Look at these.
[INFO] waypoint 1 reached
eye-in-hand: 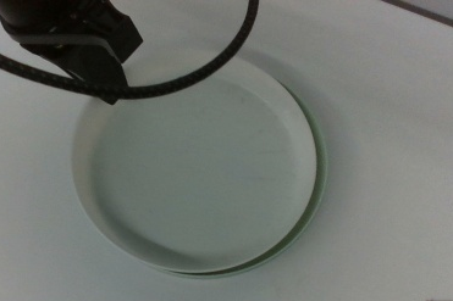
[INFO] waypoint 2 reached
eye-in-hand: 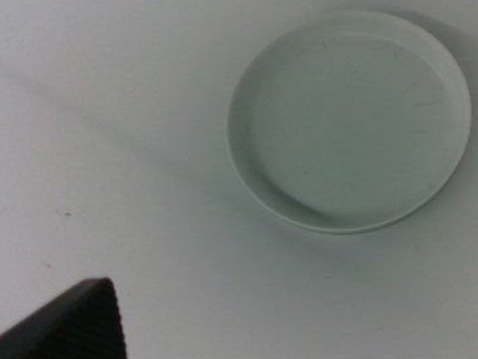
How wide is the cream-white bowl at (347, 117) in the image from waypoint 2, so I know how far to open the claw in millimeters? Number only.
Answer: 188
